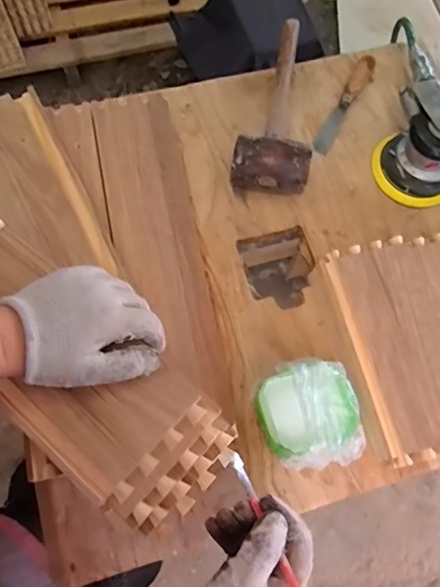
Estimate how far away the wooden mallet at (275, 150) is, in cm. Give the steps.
Edge pixels: (295, 19), (266, 193)
Real span parallel to the image plane: about 23.0 cm
Span in pixels = sqrt((295 - 266)^2 + (193 - 19)^2) = 176 px
Focal length: about 490 px
Depth = focal length * real span / span in pixels = 490 * 23.0 / 176 = 64.0 cm
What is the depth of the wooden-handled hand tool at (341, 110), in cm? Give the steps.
Edge pixels: (372, 56), (317, 153)
Real span parallel to the image plane: about 15.4 cm
Span in pixels = sqrt((372 - 317)^2 + (153 - 56)^2) = 112 px
Depth = focal length * real span / span in pixels = 490 * 15.4 / 112 = 67.4 cm
